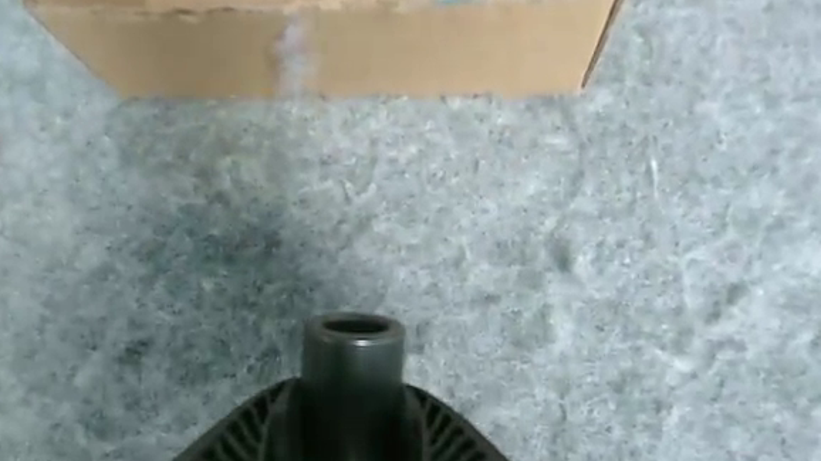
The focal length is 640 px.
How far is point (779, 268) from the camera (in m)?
0.178
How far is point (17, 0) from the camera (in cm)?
22.4
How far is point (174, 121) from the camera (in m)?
0.208
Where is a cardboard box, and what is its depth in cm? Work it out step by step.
Position in the image: (203, 19)
Edge pixels: (37, 19), (612, 19)
Span in the image = 612 - 37 = 575 px
Physical span ≈ 14.7 cm
Distance from the camera = focal length × physical span / span in the image = 640 × 14.7 / 575 = 16.4 cm
